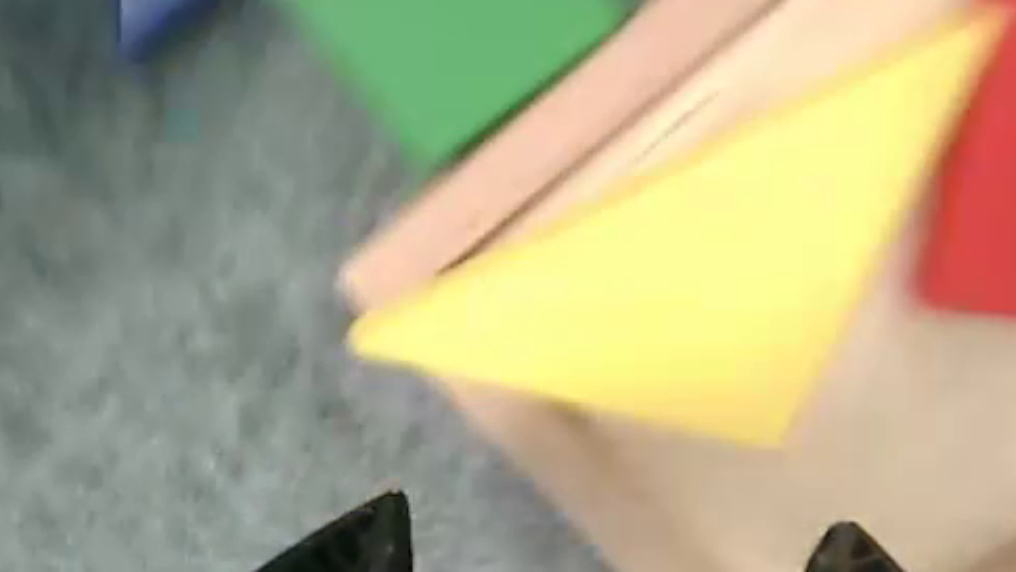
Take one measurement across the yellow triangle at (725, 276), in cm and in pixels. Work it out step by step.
Actual span ≈ 4.5 cm
Opposite edges: (668, 161), (795, 414)
Apparent span = sqrt((795 - 668)^2 + (414 - 161)^2) = 283 px
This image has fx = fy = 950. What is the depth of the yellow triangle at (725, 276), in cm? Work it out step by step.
Depth = focal length * actual span / apparent span = 950 * 4.5 / 283 = 15.1 cm
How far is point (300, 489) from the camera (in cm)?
16.6
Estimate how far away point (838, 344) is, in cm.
15.5
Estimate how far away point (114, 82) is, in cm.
14.0
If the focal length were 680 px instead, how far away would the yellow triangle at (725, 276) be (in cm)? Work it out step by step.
Depth = focal length * actual span / apparent span = 680 * 4.5 / 283 = 10.8 cm
